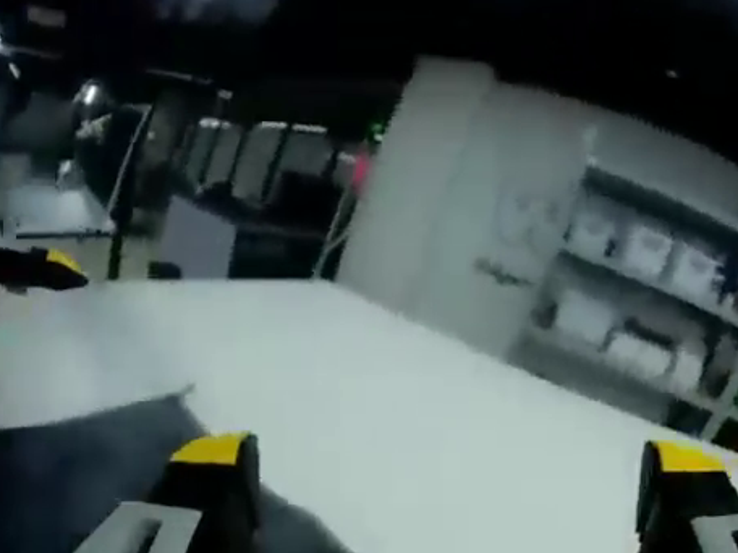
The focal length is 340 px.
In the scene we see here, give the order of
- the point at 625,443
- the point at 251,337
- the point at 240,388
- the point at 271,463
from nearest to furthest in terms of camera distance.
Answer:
1. the point at 271,463
2. the point at 240,388
3. the point at 251,337
4. the point at 625,443

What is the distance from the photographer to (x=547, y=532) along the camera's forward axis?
0.863ft

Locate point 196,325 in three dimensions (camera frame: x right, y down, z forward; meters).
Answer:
(-0.199, 0.053, 0.354)

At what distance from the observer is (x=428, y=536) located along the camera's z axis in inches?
9.38

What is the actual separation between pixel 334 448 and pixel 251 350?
0.469 ft

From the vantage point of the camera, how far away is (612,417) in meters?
0.574

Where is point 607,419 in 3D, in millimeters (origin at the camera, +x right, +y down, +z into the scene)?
(498, 314, 560)

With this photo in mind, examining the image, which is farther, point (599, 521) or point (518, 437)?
point (518, 437)

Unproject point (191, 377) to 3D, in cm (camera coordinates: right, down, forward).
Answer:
(-17.6, 9.3, 29.2)

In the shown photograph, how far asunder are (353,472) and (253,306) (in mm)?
249

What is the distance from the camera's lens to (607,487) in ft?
1.160

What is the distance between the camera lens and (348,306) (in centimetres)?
55.1

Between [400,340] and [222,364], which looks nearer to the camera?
[222,364]

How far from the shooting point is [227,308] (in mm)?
408

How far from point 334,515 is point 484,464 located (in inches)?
8.00

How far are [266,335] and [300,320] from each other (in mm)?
67

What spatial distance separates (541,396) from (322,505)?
47.5cm

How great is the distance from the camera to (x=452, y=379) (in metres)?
0.492

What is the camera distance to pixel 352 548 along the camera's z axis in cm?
20.8

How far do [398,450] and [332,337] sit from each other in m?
0.183

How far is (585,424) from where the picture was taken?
514mm

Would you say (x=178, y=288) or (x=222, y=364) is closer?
(x=222, y=364)

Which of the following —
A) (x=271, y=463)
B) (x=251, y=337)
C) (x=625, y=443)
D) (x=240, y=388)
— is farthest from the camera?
(x=625, y=443)
